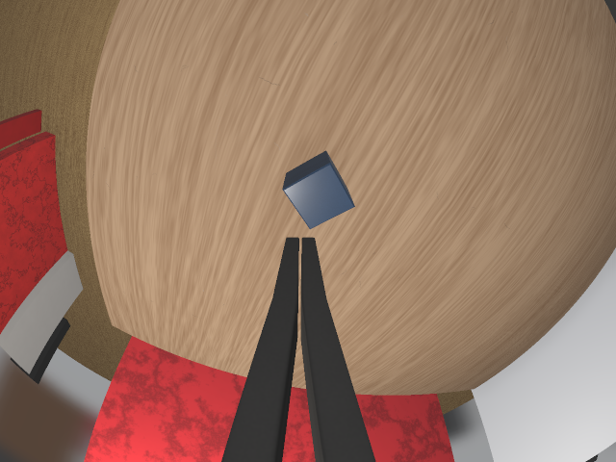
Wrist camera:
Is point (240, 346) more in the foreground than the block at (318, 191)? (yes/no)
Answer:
no
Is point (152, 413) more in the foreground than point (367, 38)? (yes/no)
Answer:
no
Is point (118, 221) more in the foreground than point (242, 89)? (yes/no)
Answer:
no
